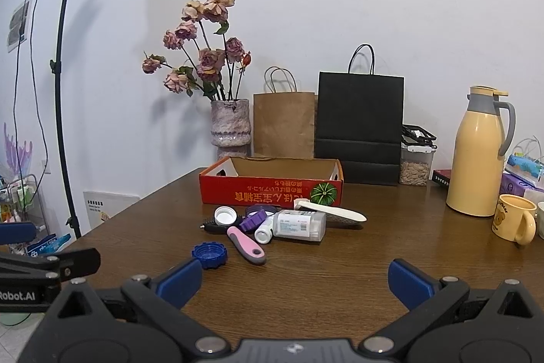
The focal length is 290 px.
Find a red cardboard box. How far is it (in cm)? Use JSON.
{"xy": [234, 181], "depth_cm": 62.4}
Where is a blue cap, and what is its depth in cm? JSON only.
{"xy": [210, 254], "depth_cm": 41.8}
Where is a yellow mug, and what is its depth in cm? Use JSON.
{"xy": [514, 219], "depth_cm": 45.4}
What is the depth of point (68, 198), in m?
0.789
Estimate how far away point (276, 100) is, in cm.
87.1
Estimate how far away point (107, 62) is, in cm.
95.8
